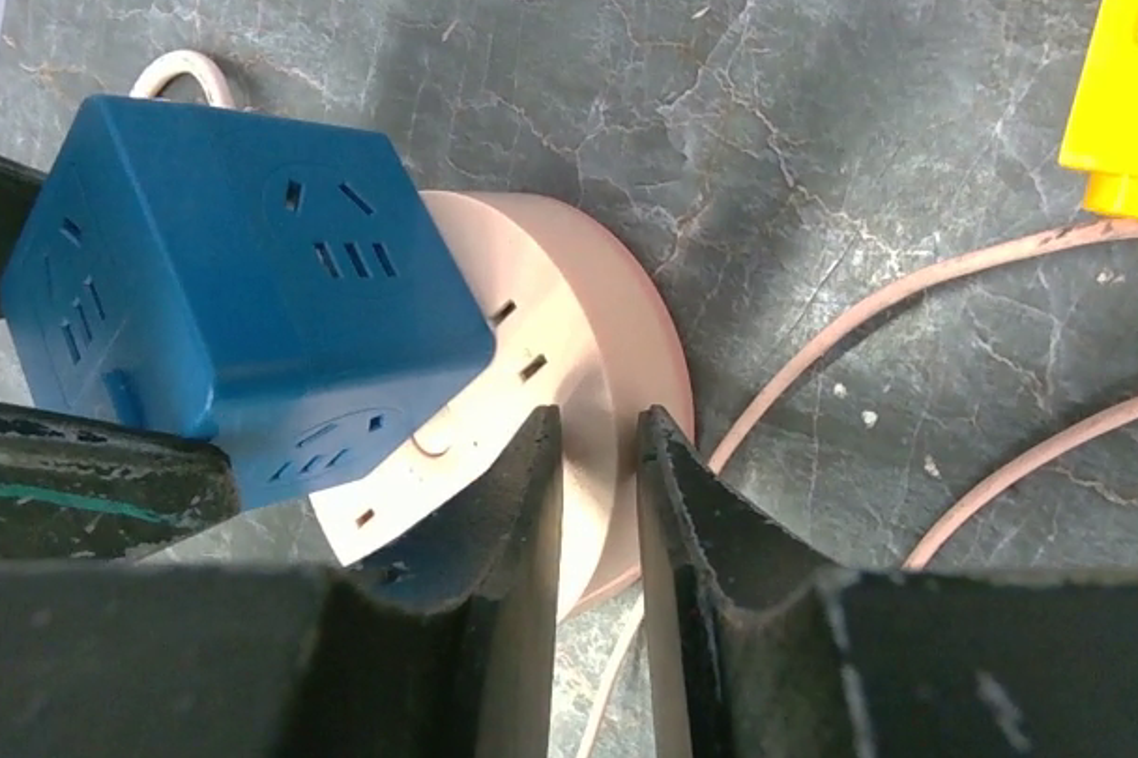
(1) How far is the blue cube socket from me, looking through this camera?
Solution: Roughly 125mm from the viewpoint.
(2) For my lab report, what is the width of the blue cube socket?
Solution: Maybe 79mm.
